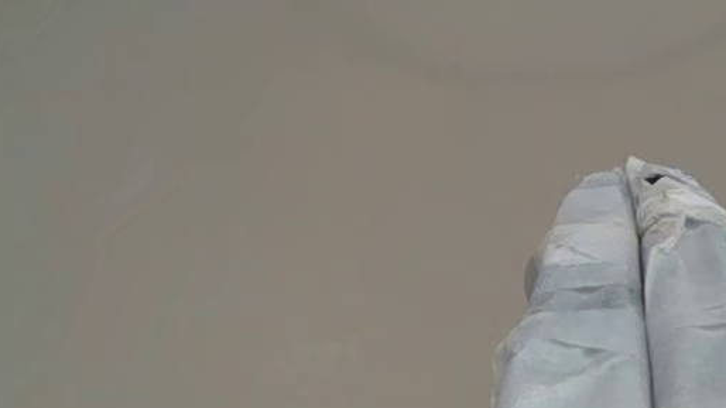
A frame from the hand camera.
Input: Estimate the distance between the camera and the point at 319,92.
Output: 0.323 m or so.
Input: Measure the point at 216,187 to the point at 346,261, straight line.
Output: My estimate is 0.053 m.
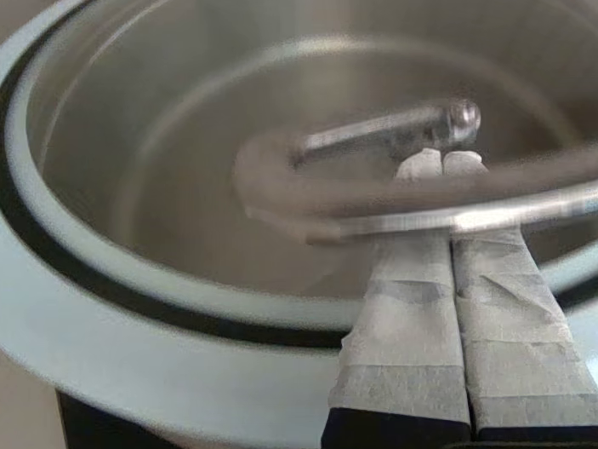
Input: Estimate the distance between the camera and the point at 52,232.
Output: 0.178 m or so.
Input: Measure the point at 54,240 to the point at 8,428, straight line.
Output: My estimate is 0.201 m.
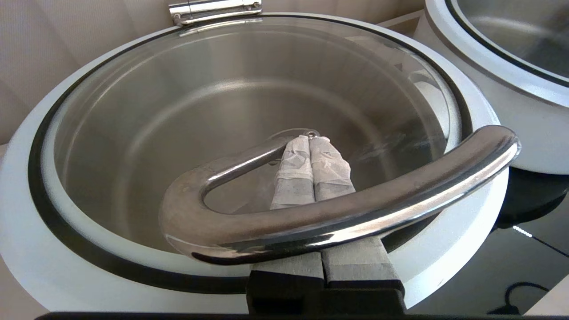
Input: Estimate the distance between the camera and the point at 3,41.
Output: 0.306 m or so.
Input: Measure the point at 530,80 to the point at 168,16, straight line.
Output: My estimate is 0.426 m.
